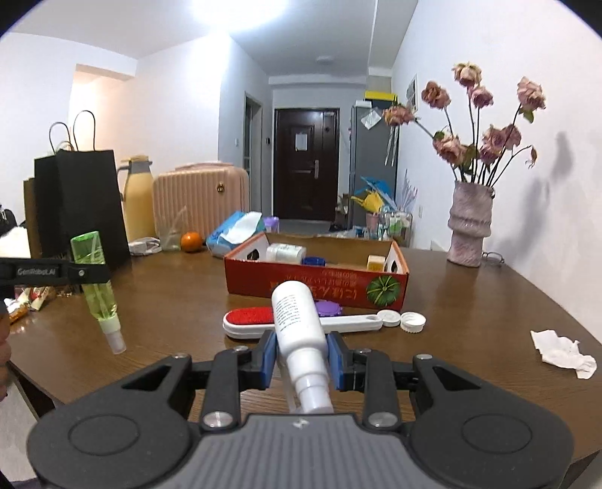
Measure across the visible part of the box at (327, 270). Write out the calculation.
Physical size ≈ 32.6 cm
Edge pixels: (224, 264), (408, 276)
Size in the image = √((408 − 224)² + (276 − 264)²) = 184 px
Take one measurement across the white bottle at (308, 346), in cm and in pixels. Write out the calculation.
Physical size ≈ 2.3 cm
Edge pixels: (280, 353), (326, 343)
Size in the image = √((326 − 280)² + (353 − 343)²) = 47 px
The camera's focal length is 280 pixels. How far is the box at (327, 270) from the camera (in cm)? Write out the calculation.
Depth = focal length × physical size ÷ size in the image = 280 × 32.6 ÷ 184 = 49.6 cm
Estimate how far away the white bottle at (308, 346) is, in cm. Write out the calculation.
Depth = focal length × physical size ÷ size in the image = 280 × 2.3 ÷ 47 = 13.7 cm
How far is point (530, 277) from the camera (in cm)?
62.0
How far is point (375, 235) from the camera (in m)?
2.646
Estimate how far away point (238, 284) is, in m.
0.516
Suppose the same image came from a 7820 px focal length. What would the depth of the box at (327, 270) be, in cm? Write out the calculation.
Depth = focal length × physical size ÷ size in the image = 7820 × 32.6 ÷ 184 = 1385.5 cm
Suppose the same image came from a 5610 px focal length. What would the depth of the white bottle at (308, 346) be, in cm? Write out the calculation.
Depth = focal length × physical size ÷ size in the image = 5610 × 2.3 ÷ 47 = 274.5 cm
